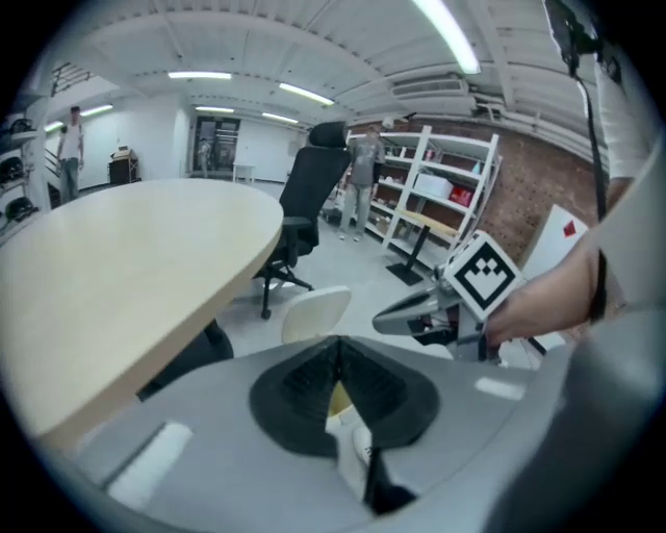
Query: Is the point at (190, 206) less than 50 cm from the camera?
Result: yes
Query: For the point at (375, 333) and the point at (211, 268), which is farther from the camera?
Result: the point at (375, 333)
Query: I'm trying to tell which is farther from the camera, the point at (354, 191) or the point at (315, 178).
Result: the point at (354, 191)
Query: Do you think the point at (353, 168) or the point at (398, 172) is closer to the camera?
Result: the point at (353, 168)
